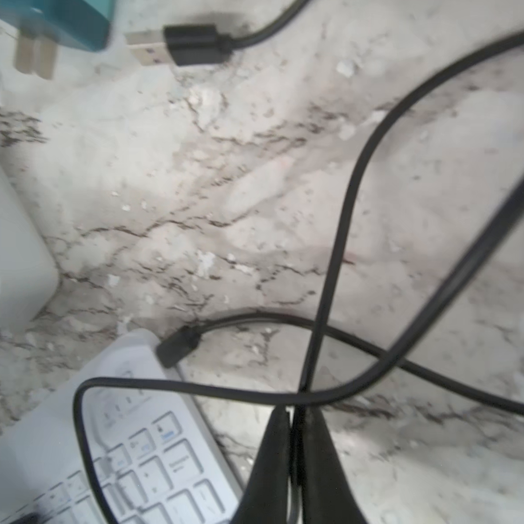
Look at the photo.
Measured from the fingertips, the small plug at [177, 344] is 5.5 centimeters away.
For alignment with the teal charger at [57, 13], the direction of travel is left.
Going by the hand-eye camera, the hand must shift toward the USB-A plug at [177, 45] up.
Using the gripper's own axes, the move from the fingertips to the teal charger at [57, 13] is 8.4 centimeters to the left, 11.3 centimeters up and 6.9 centimeters forward.
